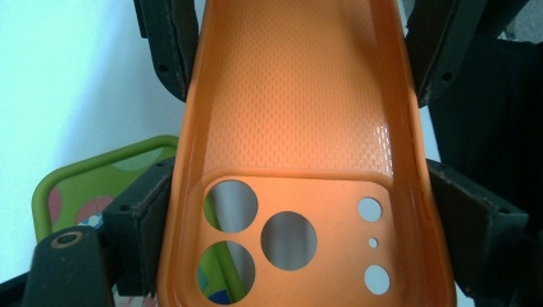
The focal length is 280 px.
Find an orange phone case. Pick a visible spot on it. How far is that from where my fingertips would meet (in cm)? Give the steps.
Where the fingertips would meet: at (295, 172), depth ≈ 11.4 cm
Orange phone case: at (291, 109), depth ≈ 8.9 cm
Ahead = object depth − fingertip depth = 8.9 − 11.4 = -2.5 cm
Right of the fingertips ≈ -0.3 cm
Down from the fingertips ≈ -2.2 cm
Distance = √(ahead² + right² + down²) = √((-2.5)² + (-0.3)² + (-2.2)²) = 3.3 cm
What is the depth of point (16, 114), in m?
0.15
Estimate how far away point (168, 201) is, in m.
0.07
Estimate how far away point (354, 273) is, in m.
0.07
